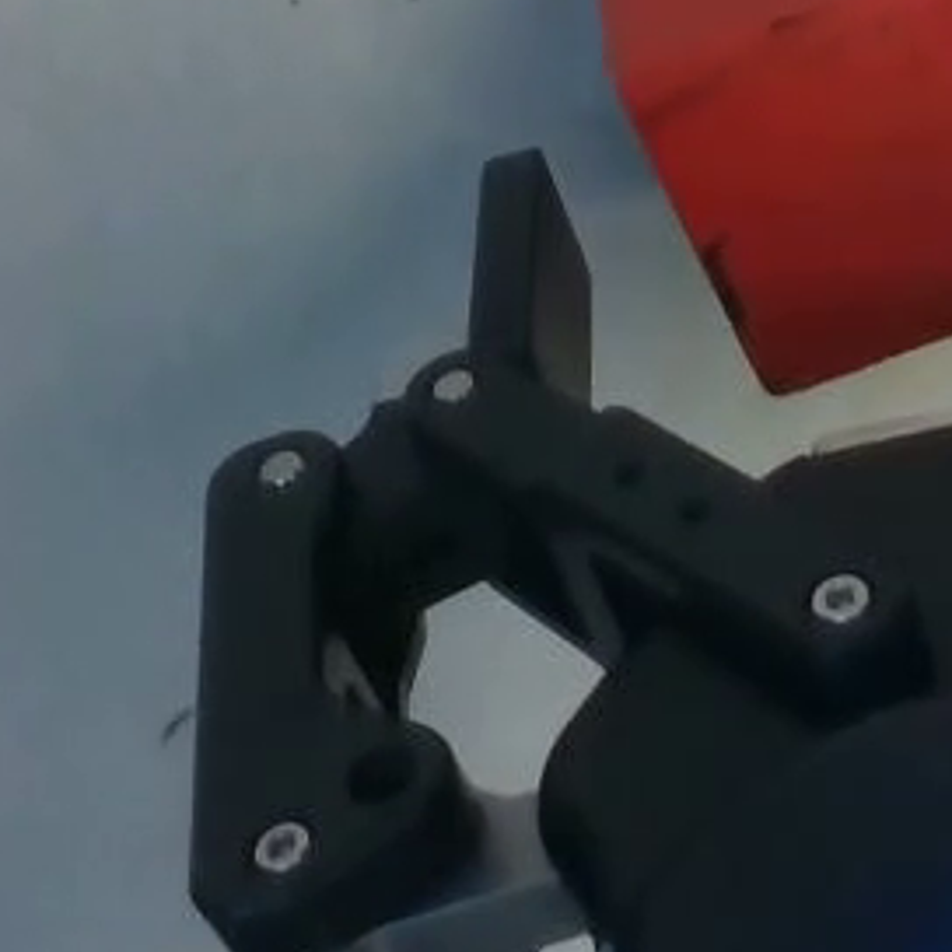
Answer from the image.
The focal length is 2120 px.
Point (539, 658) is 0.0 inches above the tabletop.
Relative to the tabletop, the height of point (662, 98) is 2.0 inches.
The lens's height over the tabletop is 9.2 inches.
